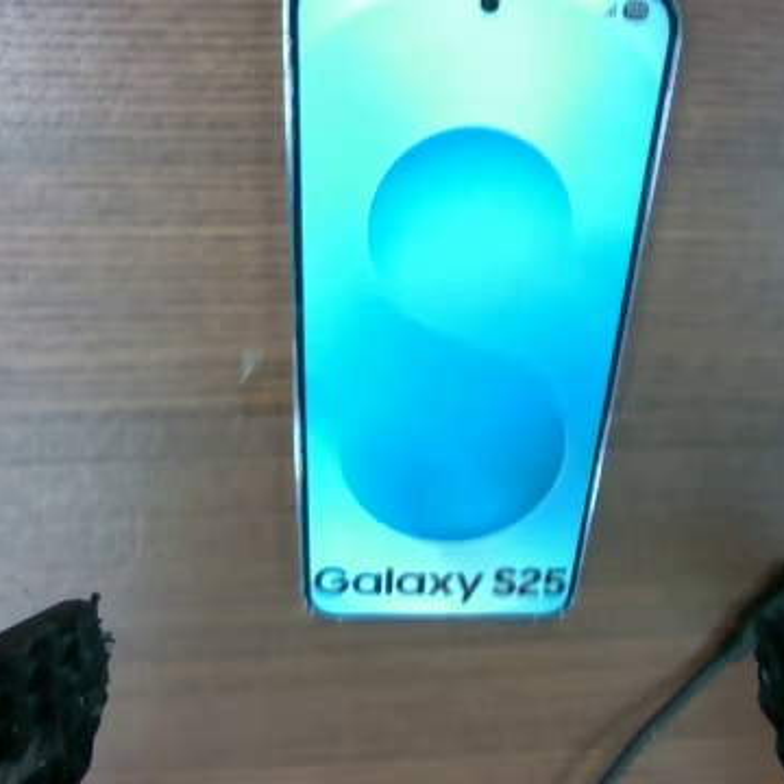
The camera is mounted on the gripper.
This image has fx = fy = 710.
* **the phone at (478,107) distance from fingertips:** 3.7 inches
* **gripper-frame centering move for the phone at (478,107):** 0.2 inches right, 2.5 inches up
